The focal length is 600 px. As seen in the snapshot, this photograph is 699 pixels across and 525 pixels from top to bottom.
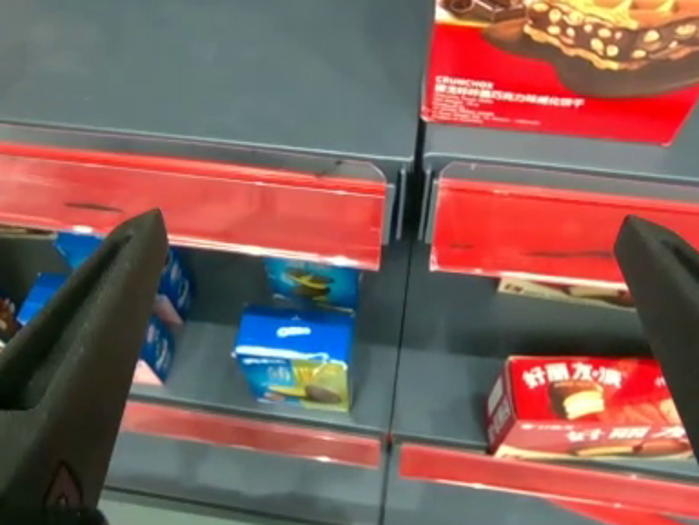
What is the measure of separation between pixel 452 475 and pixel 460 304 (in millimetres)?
160

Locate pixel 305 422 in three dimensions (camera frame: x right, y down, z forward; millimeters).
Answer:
(-40, 143, 534)

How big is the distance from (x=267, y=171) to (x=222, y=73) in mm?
55

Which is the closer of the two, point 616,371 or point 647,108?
point 647,108

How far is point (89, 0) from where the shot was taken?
0.904 feet

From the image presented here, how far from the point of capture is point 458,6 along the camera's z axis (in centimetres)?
18.2

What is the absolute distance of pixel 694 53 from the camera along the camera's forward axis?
183 mm

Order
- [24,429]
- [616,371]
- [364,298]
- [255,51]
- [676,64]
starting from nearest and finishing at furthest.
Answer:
[24,429]
[676,64]
[255,51]
[616,371]
[364,298]

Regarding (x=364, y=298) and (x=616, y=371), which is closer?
(x=616, y=371)

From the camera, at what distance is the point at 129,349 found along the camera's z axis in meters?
0.104

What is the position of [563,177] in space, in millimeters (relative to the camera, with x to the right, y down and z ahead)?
(78, -31, 214)

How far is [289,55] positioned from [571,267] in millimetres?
146

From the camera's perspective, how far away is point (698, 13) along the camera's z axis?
17.1cm

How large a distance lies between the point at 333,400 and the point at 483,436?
0.137 metres

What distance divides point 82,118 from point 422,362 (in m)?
0.397

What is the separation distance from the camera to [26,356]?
3.36 inches

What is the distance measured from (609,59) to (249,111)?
134 mm

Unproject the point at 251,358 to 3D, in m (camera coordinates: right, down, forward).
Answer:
(-0.077, 0.075, 0.467)

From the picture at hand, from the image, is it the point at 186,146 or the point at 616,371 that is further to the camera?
the point at 616,371

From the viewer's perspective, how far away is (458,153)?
0.220 meters

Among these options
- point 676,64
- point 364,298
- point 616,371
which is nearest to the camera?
point 676,64

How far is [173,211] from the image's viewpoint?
0.242 meters

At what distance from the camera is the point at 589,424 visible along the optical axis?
17.45 inches
